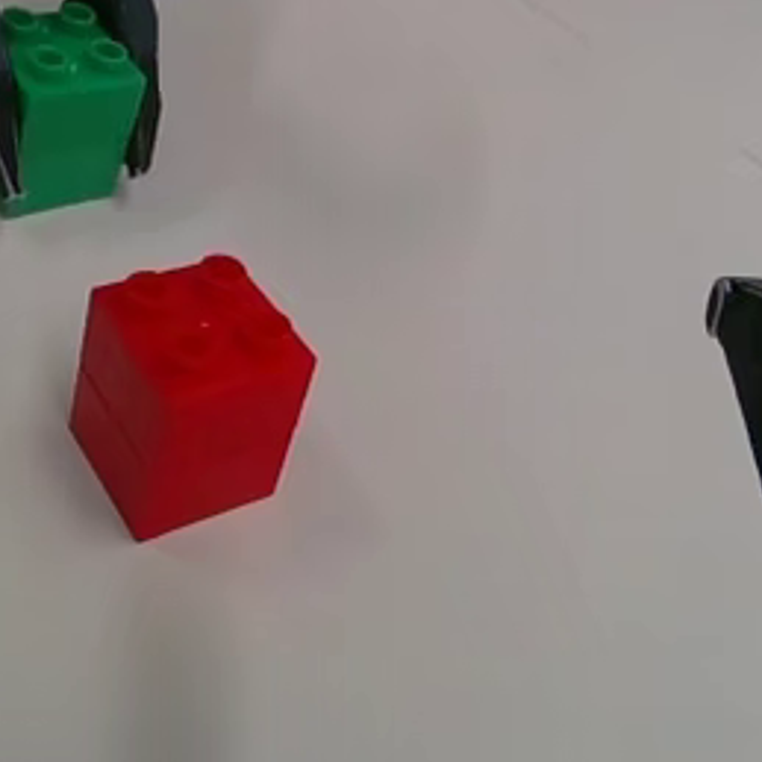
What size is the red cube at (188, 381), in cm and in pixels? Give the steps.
Real size ≈ 4.7 cm
Edge pixels: (149, 270), (234, 509)
Size in pixels = √((234 - 149)² + (509 - 270)²) = 254 px
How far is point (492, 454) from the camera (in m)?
0.24
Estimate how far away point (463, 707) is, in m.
0.19
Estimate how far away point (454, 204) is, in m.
0.32
